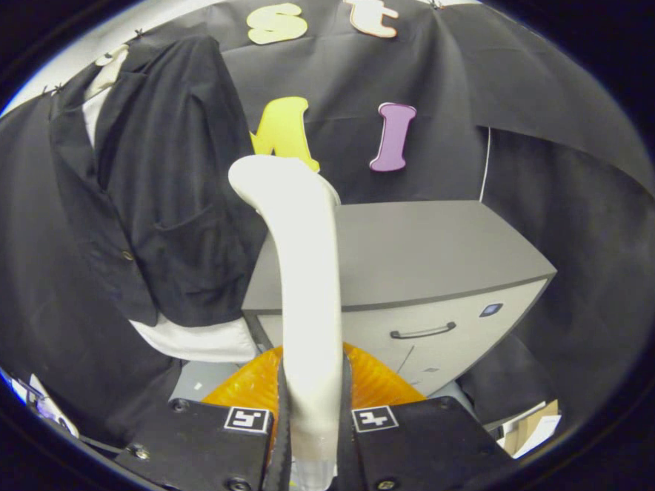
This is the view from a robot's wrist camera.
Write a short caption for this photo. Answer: A gripper holds up a long object in front of hanging clothes, a cabinet and colourful letters on a dark backdrop.
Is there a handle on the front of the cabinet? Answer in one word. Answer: Yes
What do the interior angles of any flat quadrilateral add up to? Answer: They add up to 360 degrees.
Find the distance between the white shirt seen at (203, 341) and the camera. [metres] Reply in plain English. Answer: The z-distance from the camera to the white shirt seen at (203, 341) is 0.432m.
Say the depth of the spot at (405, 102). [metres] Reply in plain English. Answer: The camera sees the spot at (405, 102) at a depth of 0.669m.
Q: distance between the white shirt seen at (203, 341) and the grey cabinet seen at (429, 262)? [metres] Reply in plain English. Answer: distance from the white shirt seen at (203, 341) to the grey cabinet seen at (429, 262) is roughly 0.490m
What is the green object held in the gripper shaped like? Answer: It's white, with a long handle and angled head.
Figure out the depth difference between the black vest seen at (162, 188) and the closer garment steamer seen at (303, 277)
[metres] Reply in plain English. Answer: Relative to the garment steamer seen at (303, 277), the black vest seen at (162, 188) is further back by 0.157m.
